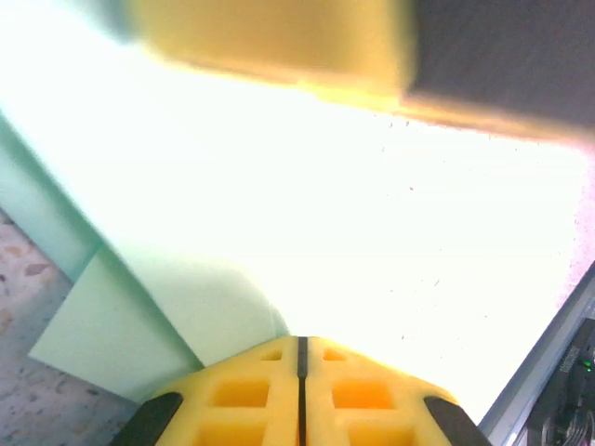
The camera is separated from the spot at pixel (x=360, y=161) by 11 cm.
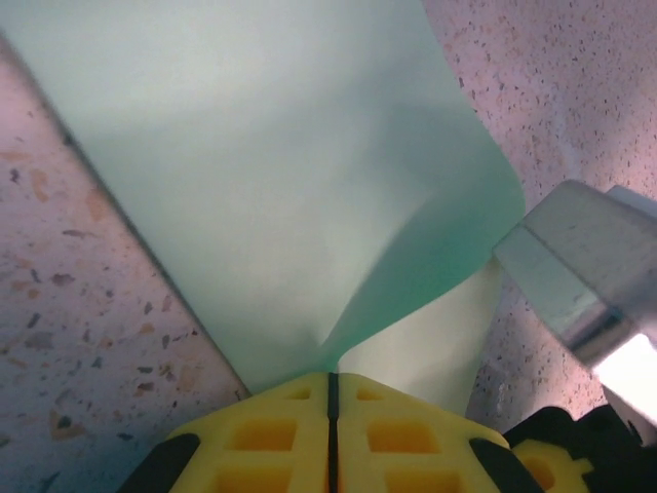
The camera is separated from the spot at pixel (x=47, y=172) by 6 cm.
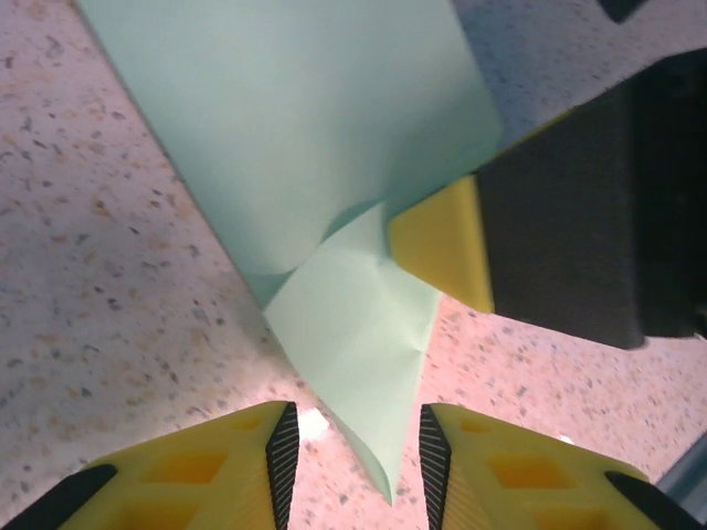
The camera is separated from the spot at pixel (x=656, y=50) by 23 cm.
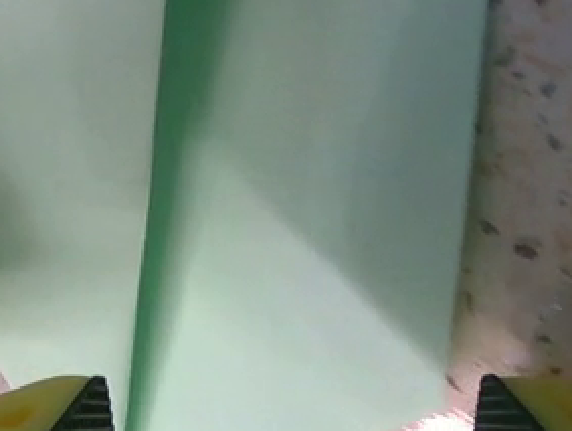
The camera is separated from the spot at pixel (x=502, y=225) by 9 cm.
